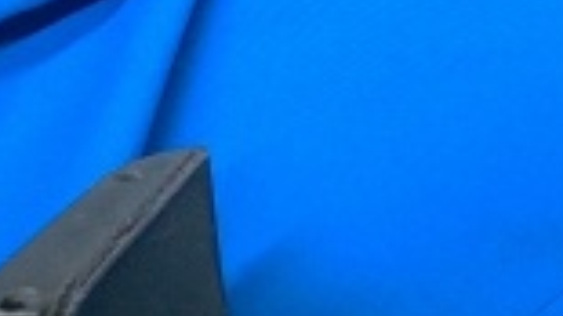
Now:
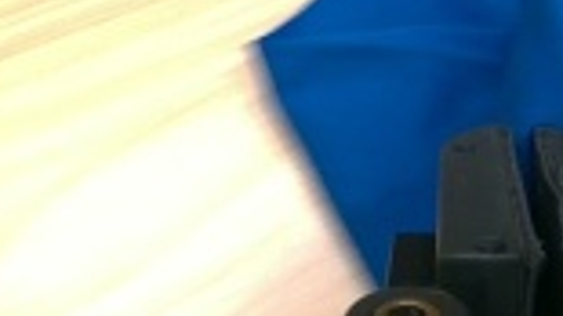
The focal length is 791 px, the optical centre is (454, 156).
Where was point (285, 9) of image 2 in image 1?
out of view
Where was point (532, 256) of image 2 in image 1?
on the gripper
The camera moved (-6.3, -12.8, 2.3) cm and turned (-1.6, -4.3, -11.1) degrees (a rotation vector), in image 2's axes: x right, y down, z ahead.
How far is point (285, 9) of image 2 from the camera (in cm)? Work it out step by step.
In image 1: out of view, so can't triangulate
Depth ≈ 16.7 cm
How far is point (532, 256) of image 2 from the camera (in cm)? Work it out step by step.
In image 1: it moves with the camera, so can't triangulate
Depth ≈ 8.2 cm
